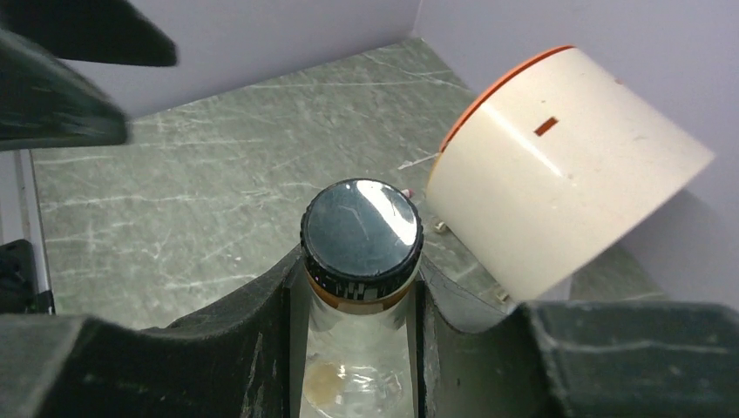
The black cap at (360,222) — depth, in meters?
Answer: About 0.093 meters.
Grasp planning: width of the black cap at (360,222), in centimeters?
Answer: About 2.9 centimeters.
